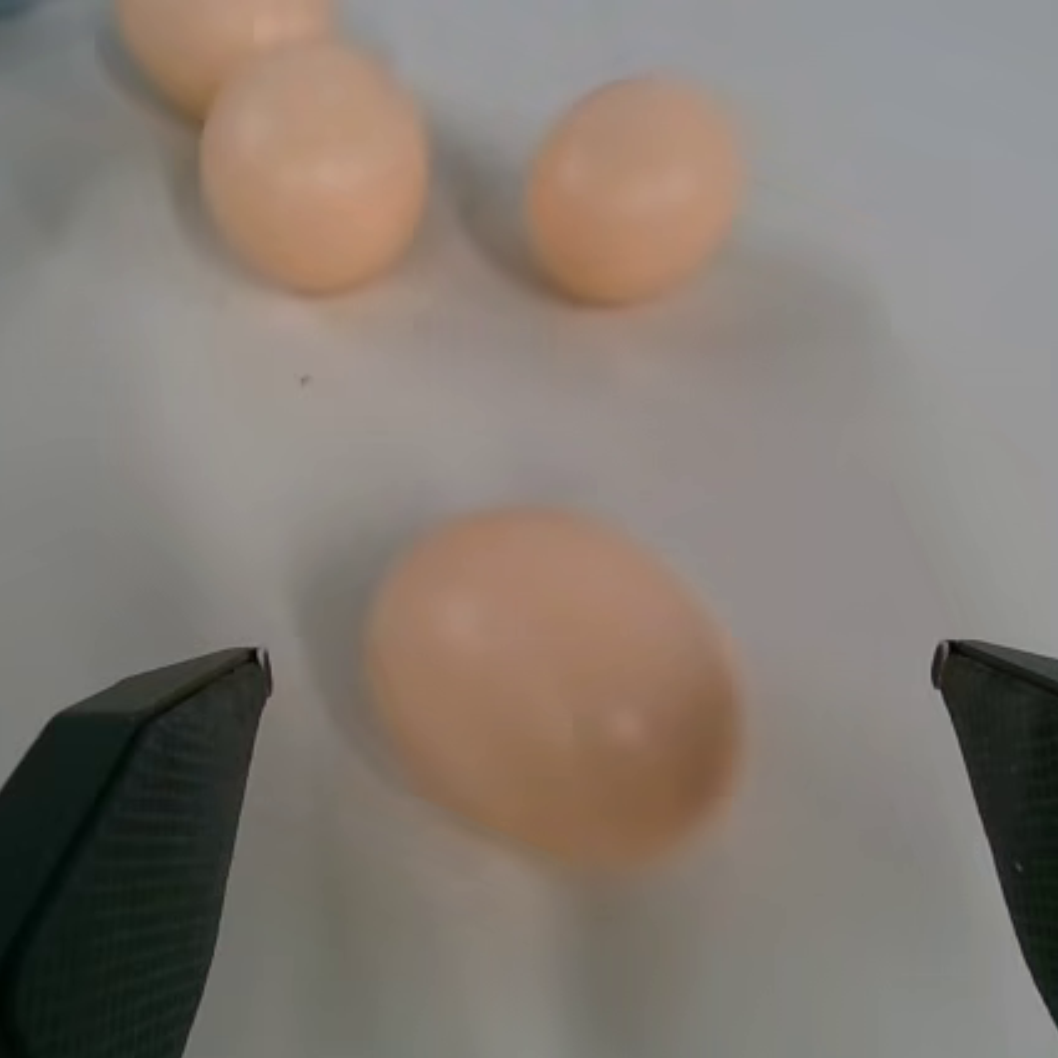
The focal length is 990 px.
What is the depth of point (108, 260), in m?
0.16
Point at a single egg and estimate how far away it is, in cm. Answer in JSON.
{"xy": [553, 680], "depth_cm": 10.4}
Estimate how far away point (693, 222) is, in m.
0.15
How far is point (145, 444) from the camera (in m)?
0.14
